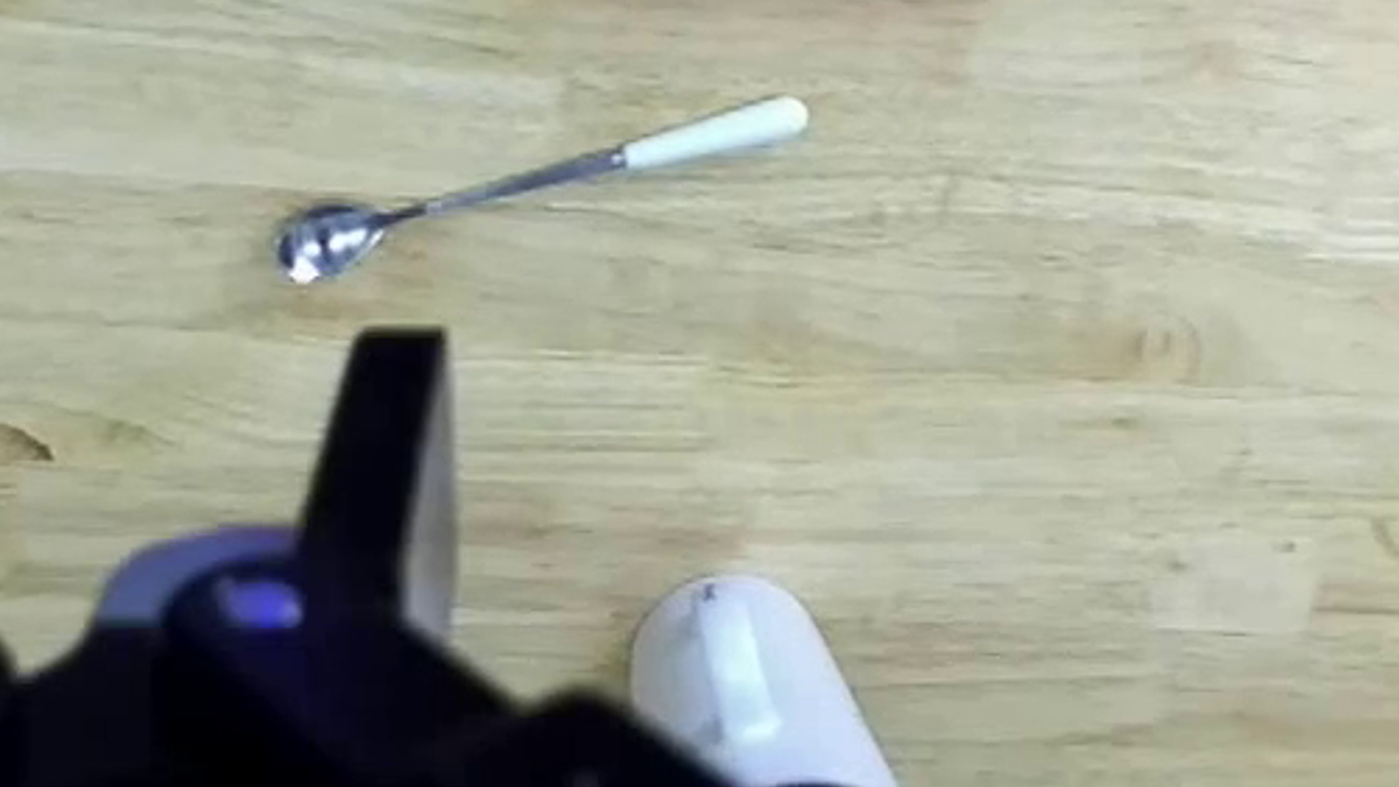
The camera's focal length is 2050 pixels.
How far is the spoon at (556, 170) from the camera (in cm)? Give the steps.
Real size ≈ 17.6 cm
Opposite edges: (274, 256), (796, 99)
Size in the image = √((796 - 274)² + (256 - 99)²) = 545 px
Distance = focal length · real size / size in the image = 2050 · 17.6 / 545 = 66.2 cm
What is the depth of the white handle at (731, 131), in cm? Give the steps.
Real size ≈ 6.3 cm
Opposite edges: (620, 159), (807, 112)
Size in the image = √((807 - 620)² + (159 - 112)²) = 193 px
Distance = focal length · real size / size in the image = 2050 · 6.3 / 193 = 66.9 cm
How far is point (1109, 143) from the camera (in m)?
0.690
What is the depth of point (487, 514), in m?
0.710
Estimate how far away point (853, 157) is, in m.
0.680
